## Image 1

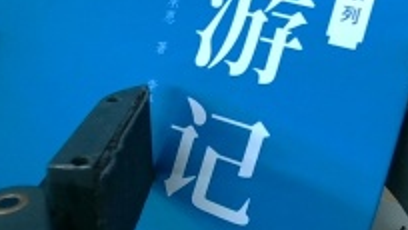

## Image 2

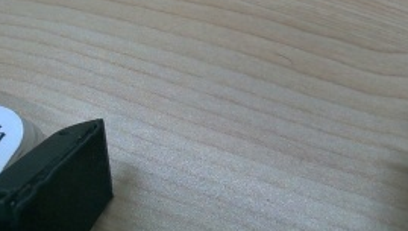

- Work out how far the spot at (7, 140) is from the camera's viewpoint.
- 0.099 meters
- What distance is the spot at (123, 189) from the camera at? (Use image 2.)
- 0.101 meters
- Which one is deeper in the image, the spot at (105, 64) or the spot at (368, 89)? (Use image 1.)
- the spot at (105, 64)
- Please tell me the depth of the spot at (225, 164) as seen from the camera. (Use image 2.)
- 0.101 meters
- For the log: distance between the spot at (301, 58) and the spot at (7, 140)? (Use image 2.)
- 0.096 meters
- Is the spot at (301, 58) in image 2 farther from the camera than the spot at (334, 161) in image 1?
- yes
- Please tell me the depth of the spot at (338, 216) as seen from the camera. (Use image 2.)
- 0.091 meters
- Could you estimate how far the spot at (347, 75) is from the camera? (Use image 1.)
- 0.085 meters
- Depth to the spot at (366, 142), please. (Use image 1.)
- 0.084 meters
